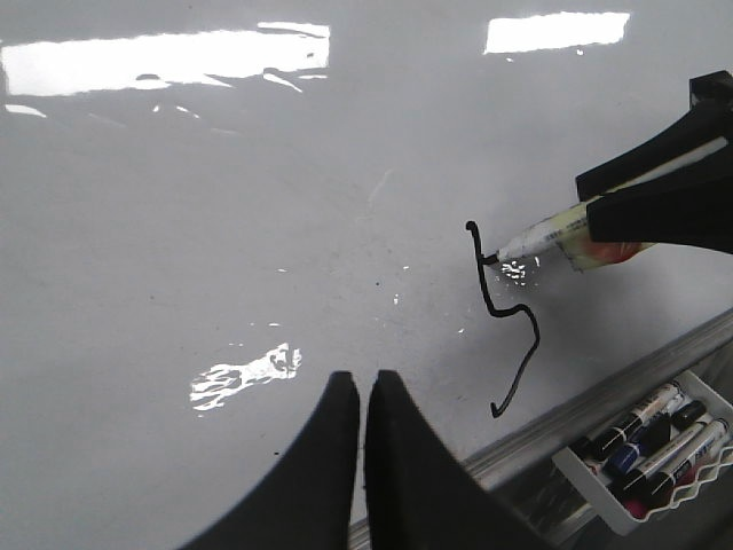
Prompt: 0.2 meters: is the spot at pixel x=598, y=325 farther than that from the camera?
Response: Yes.

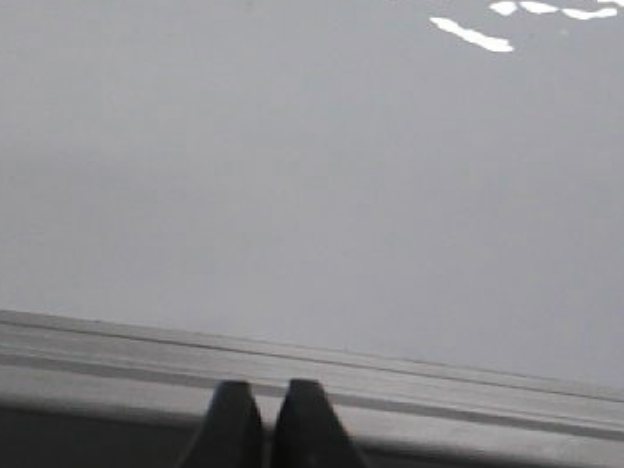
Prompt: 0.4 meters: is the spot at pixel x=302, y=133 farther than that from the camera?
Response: No.

